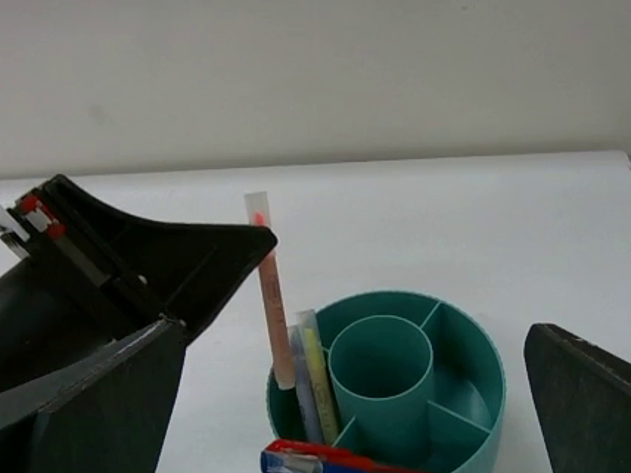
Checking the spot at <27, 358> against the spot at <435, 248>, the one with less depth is the spot at <27, 358>.
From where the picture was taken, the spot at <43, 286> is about 254 millimeters away.
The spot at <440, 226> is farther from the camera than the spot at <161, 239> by 302 millimeters.
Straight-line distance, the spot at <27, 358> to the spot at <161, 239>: 79 millimeters.
